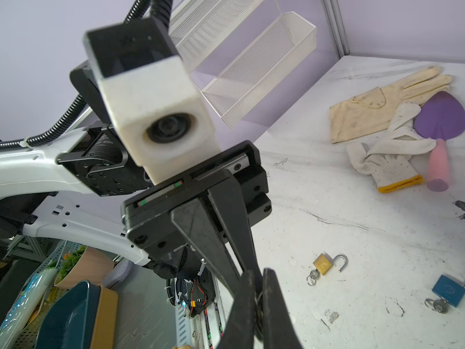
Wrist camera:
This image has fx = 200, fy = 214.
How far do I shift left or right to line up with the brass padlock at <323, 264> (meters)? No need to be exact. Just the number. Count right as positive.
+0.12
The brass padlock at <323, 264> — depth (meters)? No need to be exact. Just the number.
0.34
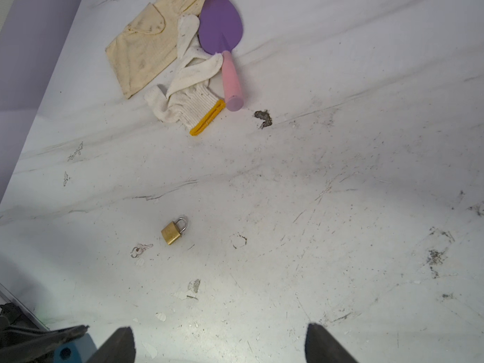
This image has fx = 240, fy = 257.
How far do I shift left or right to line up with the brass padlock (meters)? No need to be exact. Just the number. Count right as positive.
-0.07
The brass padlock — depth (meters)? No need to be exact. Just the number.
0.35
